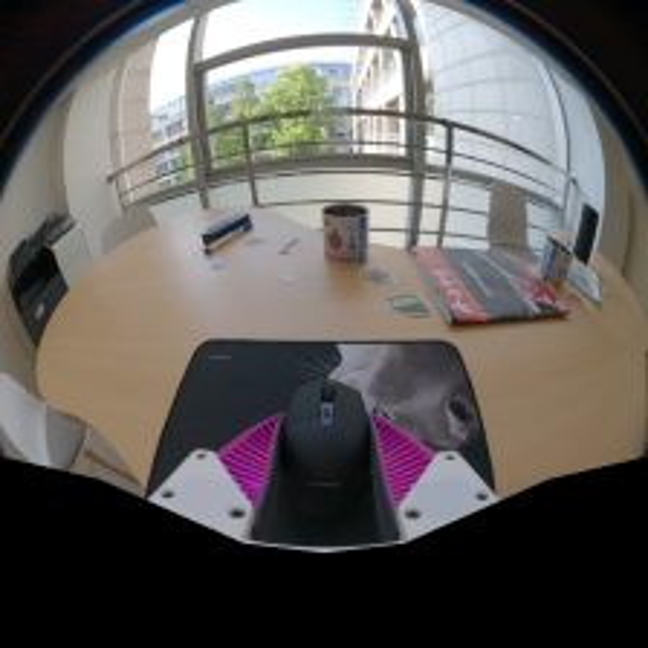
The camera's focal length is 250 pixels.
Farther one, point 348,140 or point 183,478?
point 348,140
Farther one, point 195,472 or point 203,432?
point 203,432
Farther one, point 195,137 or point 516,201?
point 195,137
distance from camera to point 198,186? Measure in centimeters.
149.1 cm
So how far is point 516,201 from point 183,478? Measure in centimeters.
170.6 cm
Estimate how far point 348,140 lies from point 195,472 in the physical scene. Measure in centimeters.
175.4 cm
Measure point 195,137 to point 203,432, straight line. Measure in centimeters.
189.8 cm
